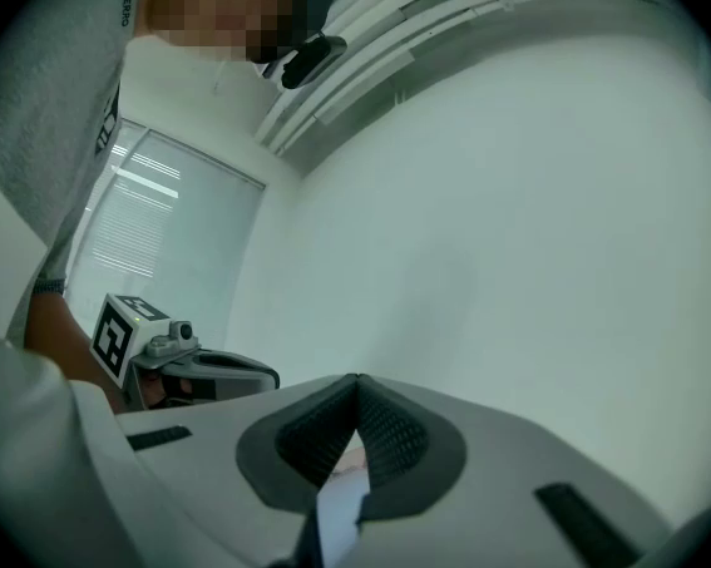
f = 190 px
1. Find the distance between pixel column 332, row 311 and the camera. (Unit: m)
approximately 0.749m
2. Find the distance between pixel column 310, row 284 and the camera. (Unit: m)
approximately 0.917m
3. Find the distance between pixel column 311, row 287 and the camera. (Unit: m)
approximately 0.898m
4. Find the distance between pixel column 326, row 127 and the camera. (Unit: m)
approximately 1.447m
5. Find the distance between pixel column 421, row 159 and the camera. (Unit: m)
approximately 0.631m
6. Find the distance between pixel column 329, row 136 and the camera. (Unit: m)
approximately 1.532m
7. How much distance separates the camera from pixel column 267, row 292, in m?
approximately 1.249m
